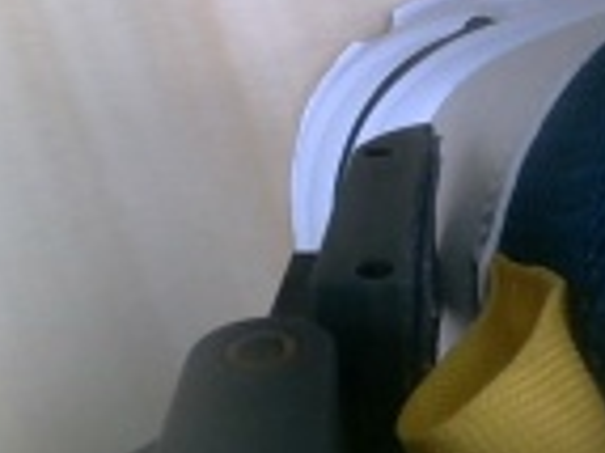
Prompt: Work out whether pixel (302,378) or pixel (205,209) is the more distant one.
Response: Farther: pixel (205,209)

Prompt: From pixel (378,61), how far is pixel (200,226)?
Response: Somewhere around 44 millimeters.

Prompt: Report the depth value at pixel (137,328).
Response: The camera is 178 millimeters from pixel (137,328).

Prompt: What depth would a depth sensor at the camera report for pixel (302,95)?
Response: Its depth is about 169 millimeters.

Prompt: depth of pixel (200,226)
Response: 174 millimeters or so.

